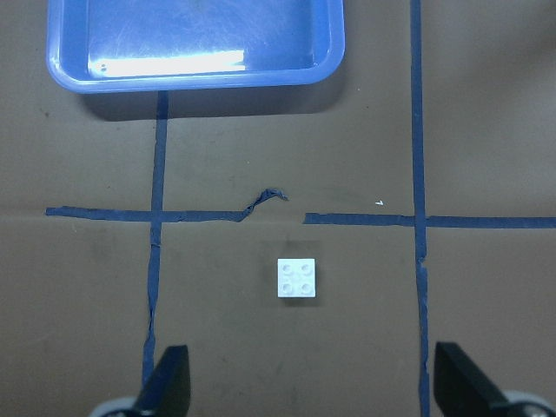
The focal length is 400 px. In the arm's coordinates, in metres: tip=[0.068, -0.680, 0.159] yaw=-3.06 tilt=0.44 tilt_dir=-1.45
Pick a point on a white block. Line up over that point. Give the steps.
White block: at (296, 273)
Spot straight below the gripper: (301, 354)
Error right in the picture ≈ -0.003 m
Error up in the picture ≈ 0.063 m
Picture right, in the arm's axes = (cos(yaw), sin(yaw)) = (cos(-3.06), sin(-3.06)) = (-0.997, -0.082)
Picture up, in the arm's axes = (-sin(yaw), cos(yaw)) = (0.082, -0.997)
Move = error right * picture right + error up * picture up = -0.003 * (-0.997, -0.082) + 0.063 * (0.082, -0.997) = (0.008, -0.063) m
New position = tip + move = (0.068, -0.680) + (0.008, -0.063) = (0.076, -0.743) m
Length of the move = sqrt(0.008^2 + (-0.063)^2) = 0.064 m
Already lined up (within 0.02 m)? 0.064 >= 0.02, so no
